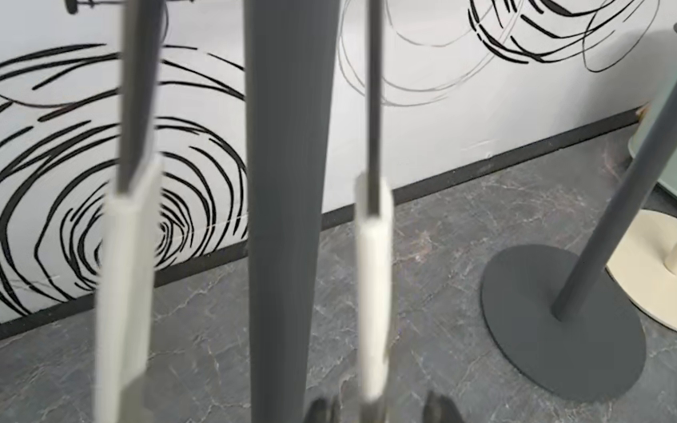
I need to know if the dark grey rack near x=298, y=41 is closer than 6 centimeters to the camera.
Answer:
no
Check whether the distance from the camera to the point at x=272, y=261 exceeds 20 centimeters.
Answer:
no
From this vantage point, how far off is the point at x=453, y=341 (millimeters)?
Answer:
about 449 millimeters
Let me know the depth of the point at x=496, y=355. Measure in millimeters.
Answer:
about 446 millimeters
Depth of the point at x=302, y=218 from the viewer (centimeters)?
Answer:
about 13.7 centimeters
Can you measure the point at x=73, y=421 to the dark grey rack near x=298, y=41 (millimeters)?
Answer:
about 367 millimeters
